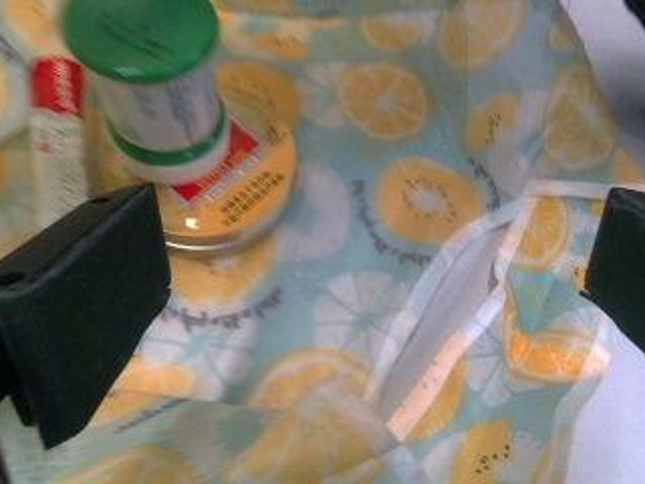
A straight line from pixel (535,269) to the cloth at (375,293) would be 7.5cm long.
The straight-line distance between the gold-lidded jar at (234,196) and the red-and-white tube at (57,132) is 6.6cm.
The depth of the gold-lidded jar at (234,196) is 16.2cm.
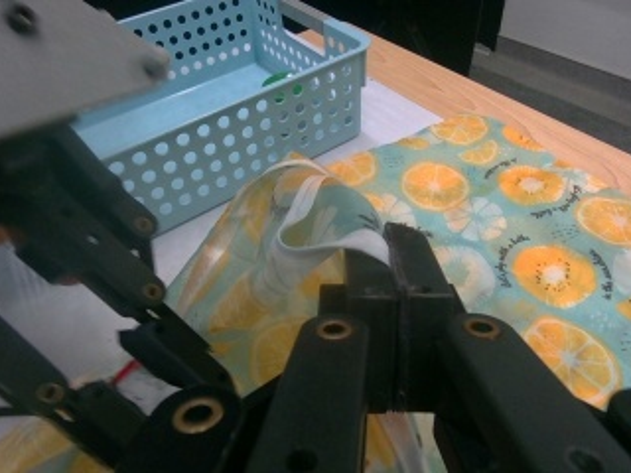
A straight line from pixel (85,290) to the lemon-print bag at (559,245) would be 31.8cm long.
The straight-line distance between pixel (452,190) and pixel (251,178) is 15.5cm.
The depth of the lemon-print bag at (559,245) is 26.8cm.
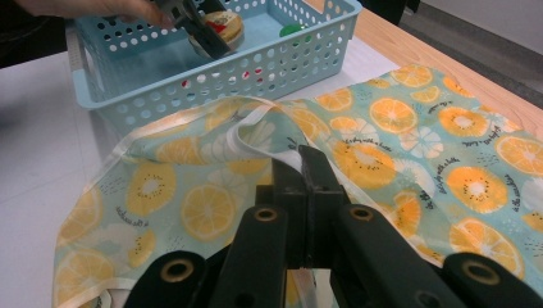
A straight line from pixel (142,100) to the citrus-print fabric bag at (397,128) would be 25.4cm long.
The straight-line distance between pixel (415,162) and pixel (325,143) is 8.8cm.
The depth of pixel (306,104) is 32.3cm.
